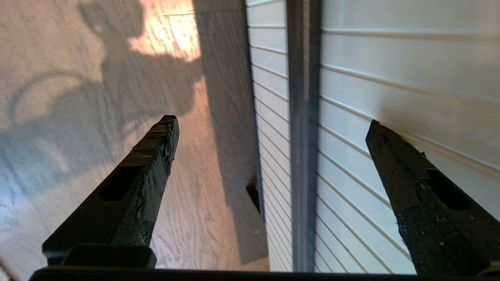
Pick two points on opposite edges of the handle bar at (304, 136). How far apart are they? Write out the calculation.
Real size ≈ 2.2 cm
Opposite edges: (290, 136), (318, 136)
Size in the image = 318 − 290 = 28 px
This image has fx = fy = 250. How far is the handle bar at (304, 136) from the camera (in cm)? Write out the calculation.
Depth = focal length × real size ÷ size in the image = 250 × 2.2 ÷ 28 = 19.6 cm
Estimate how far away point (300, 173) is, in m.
0.205
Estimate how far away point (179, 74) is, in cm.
39.9
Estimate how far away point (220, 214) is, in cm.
53.3
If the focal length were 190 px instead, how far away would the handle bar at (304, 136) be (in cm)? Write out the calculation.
Depth = focal length × real size ÷ size in the image = 190 × 2.2 ÷ 28 = 14.9 cm
